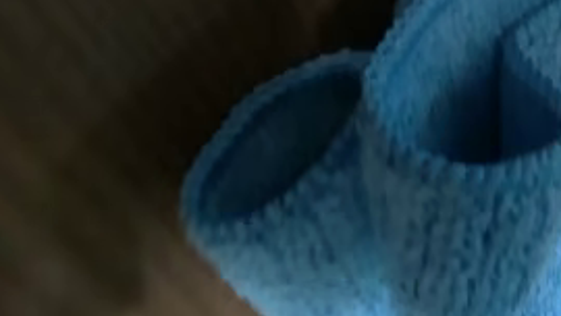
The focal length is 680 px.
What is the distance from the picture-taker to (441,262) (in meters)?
0.104

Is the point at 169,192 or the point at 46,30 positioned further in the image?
the point at 169,192

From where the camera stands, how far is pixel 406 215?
99 mm

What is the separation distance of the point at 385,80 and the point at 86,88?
45mm

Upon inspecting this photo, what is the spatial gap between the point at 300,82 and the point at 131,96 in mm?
27

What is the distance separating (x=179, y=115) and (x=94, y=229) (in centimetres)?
2.3

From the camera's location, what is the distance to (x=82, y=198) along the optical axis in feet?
0.375

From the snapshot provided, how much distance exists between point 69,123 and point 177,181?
2.2 centimetres

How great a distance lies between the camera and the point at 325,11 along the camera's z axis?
129mm

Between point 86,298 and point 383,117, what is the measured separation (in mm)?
62

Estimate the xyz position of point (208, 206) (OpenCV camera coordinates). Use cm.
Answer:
(-1.1, 0.8, 11.0)

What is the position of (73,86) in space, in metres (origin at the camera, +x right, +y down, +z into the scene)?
(-0.029, -0.010, 0.107)

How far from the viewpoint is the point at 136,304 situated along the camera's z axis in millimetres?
128

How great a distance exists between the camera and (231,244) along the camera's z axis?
0.358ft

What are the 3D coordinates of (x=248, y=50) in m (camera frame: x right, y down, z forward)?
(-0.005, -0.019, 0.122)

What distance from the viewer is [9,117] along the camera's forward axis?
0.104 metres

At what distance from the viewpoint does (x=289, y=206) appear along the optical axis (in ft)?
0.343

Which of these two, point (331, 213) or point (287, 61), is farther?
point (287, 61)

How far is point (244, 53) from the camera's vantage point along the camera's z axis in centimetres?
12.2

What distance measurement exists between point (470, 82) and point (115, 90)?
0.056 metres

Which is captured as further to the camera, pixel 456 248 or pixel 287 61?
pixel 287 61
